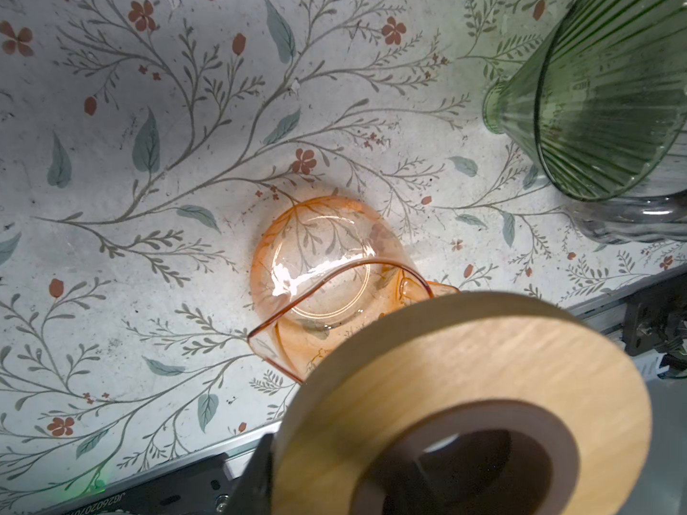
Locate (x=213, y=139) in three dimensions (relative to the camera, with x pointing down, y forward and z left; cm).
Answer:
(-6.4, 18.6, 7.6)

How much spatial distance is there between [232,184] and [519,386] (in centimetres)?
17.7

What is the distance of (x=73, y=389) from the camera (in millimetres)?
204

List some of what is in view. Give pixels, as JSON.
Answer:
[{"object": "orange glass carafe", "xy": [318, 264]}, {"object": "grey glass pitcher", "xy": [646, 218]}, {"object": "wooden ring", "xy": [467, 412]}]

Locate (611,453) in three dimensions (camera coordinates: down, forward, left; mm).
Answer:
(48, 86, -70)

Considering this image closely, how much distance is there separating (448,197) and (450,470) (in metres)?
0.178

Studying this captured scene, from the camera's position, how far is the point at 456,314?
0.224ft

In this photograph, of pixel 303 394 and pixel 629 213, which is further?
pixel 629 213

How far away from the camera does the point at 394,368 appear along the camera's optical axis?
0.219ft

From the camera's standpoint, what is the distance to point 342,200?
0.716 ft

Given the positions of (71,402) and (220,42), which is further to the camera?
(71,402)

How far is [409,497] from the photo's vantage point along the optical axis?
6.9 centimetres

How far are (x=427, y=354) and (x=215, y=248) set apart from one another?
17.2cm

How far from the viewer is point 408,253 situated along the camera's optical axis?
0.808 ft

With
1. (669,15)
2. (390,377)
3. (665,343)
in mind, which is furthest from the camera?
(665,343)

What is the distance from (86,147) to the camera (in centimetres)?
16.9

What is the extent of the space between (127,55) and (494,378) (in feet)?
0.687

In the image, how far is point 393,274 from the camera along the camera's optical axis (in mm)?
243
